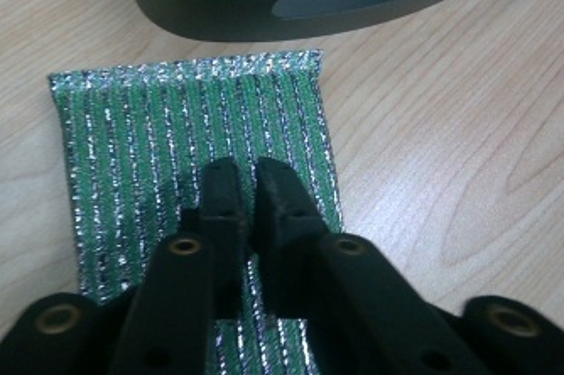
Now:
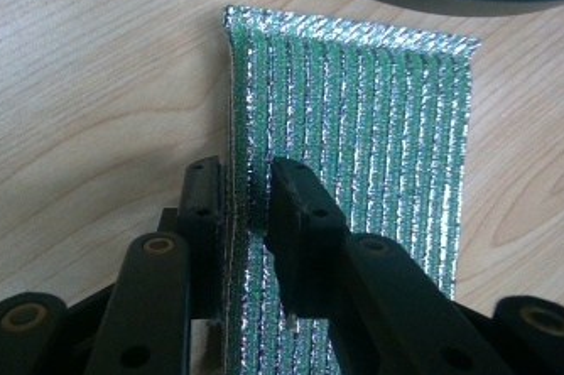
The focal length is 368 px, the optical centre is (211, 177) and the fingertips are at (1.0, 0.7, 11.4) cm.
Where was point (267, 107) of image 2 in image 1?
[110, 156]
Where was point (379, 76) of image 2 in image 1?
[224, 105]
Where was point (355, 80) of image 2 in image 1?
[200, 113]
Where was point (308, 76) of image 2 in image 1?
[150, 121]
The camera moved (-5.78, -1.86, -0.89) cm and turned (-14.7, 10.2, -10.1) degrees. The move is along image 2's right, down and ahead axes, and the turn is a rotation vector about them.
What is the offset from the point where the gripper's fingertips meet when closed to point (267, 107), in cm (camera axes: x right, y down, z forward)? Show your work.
In image 1: (110, 156)
Lens distortion: small
With the camera's turn undone = (110, 156) rotated by (14.7, -10.2, 10.1) degrees = (42, 26)
Disparity in x = 42 - 267 = -225 px
Pixels from centre = 42 - 211 = -169 px
Depth = (focal length · move right - pixels from centre · move ahead) / disparity = (368 · (-5.78) - (-169) · (-0.89)) / (-225) = (-2127.04 - 150.41) / (-225) = -2277.45 / (-225) = 10.1 cm
Right of the camera = (x - centre x) · depth / focal length = (267 - 211) · 10.1 / 368 = 1.5 cm
Down from the camera = (y - centre y) · depth / focal length = (107 - 177) · 10.1 / 368 = -1.9 cm
From the fingertips = (right, down, depth) - fingertips = (1.5, -1.9, 10.1) - (1.0, 0.7, 11.4) = (0.5, -2.6, -1.3) cm
Between the fingers? no
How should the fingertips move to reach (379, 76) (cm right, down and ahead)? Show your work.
In image 1: (224, 105)
Lens distortion: small
With the camera's turn undone = (224, 105) rotated by (14.7, -10.2, 10.1) degrees = (179, -3)
Disparity in x = 179 - 379 = -200 px
Pixels from centre = 179 - 211 = -32 px
Depth = (focal length · move right - pixels from centre · move ahead) / disparity = (368 · (-5.78) - (-32) · (-0.89)) / (-200) = (-2127.04 - 28.48) / (-200) = -2155.52 / (-200) = 10.8 cm
Right of the camera = (x - centre x) · depth / focal length = (379 - 211) · 10.8 / 368 = 4.9 cm
Down from the camera = (y - centre y) · depth / focal length = (76 - 177) · 10.8 / 368 = -3.0 cm
From the fingertips = (right, down, depth) - fingertips = (4.9, -3.0, 10.8) - (1.0, 0.7, 11.4) = (3.9, -3.7, -0.6) cm
Between the fingers? no
